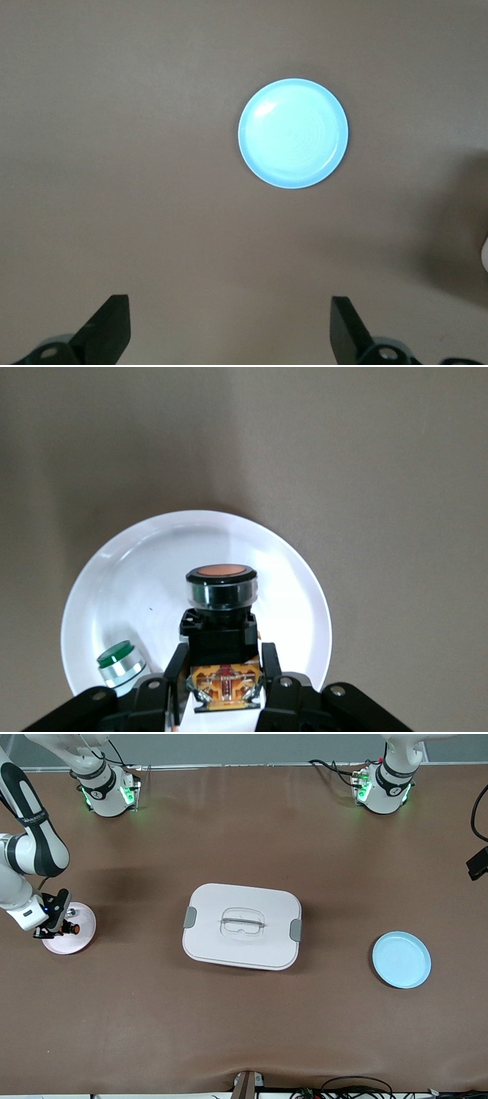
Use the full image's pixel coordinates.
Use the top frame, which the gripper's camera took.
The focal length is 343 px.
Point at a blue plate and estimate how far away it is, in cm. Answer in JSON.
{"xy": [293, 133], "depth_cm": 59.1}
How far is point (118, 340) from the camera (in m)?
0.14
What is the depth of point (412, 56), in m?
0.55
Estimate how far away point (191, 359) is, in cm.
69.3
